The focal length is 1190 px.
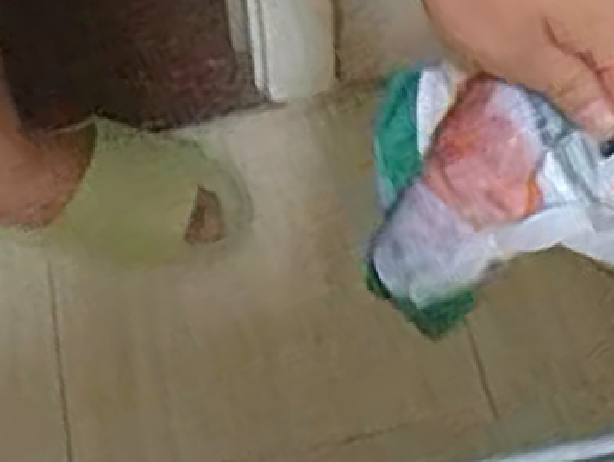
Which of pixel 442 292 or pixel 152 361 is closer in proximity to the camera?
pixel 442 292

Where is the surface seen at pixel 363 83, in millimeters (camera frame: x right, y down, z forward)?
(46, -120, 973)

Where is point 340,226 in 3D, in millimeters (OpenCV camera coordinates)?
(27, -3, 931)

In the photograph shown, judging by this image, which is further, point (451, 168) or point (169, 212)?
point (169, 212)

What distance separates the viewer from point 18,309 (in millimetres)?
902

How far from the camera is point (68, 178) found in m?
0.842

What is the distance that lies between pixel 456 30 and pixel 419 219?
0.072 metres

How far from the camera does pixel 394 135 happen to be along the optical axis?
468 millimetres

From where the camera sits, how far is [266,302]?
0.884m

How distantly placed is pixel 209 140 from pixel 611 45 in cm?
56.9

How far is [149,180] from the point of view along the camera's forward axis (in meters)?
0.929

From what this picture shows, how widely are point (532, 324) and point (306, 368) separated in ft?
0.548

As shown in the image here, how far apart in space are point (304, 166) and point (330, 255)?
0.081m

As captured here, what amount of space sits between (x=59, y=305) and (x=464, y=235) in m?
0.531

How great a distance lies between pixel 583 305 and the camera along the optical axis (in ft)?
2.820

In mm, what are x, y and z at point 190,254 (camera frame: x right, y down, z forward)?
(-88, 18, 901)

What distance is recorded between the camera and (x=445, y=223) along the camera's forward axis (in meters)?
0.435

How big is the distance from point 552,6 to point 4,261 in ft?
2.048

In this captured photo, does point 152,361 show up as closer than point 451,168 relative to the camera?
No

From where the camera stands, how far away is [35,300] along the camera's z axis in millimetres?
906

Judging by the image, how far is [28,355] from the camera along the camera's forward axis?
882mm
